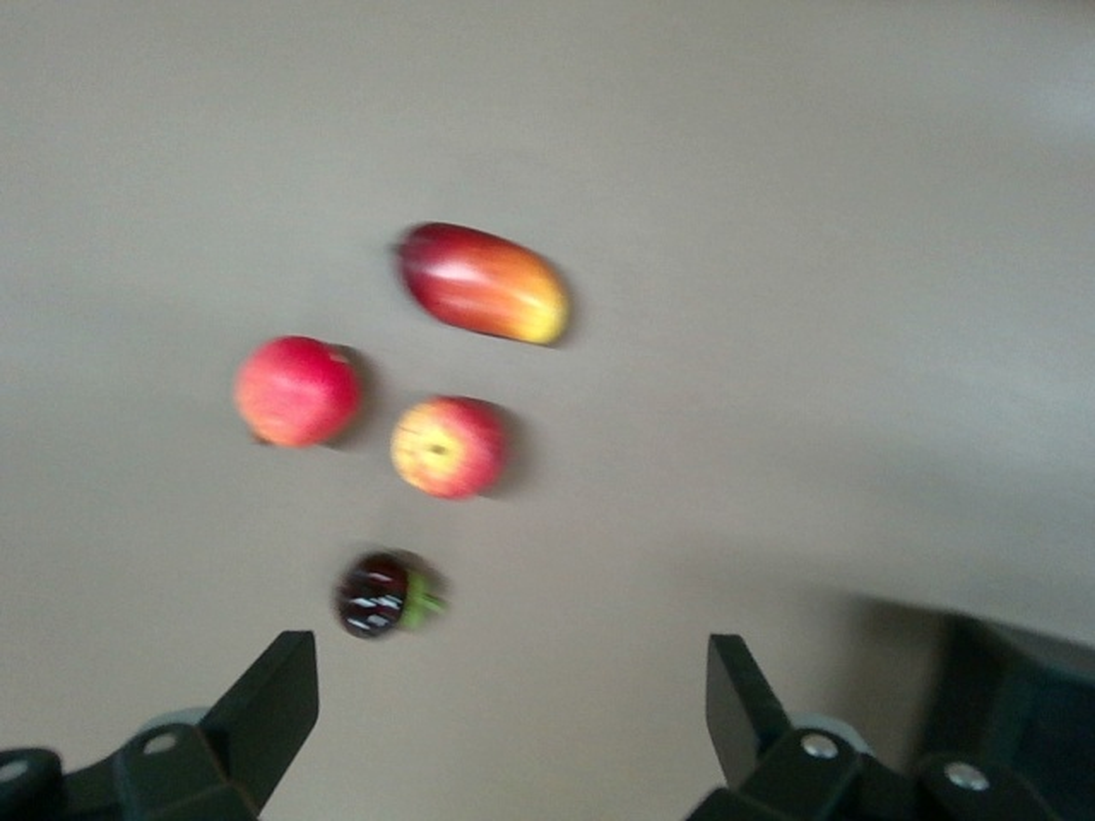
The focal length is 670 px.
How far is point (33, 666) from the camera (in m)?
0.576
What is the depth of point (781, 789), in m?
0.092
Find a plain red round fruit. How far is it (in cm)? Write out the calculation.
Pixel: (296, 390)
Edge pixels: (255, 351), (337, 434)
Apparent size = √((337 − 255)² + (434 − 351)²) = 117 px
Real size ≈ 8.0 cm
Distance = focal length × real size / apparent size = 670 × 8.0 / 117 = 45.8 cm
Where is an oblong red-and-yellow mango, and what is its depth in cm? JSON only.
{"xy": [488, 283], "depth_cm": 42.6}
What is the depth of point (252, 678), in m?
0.126
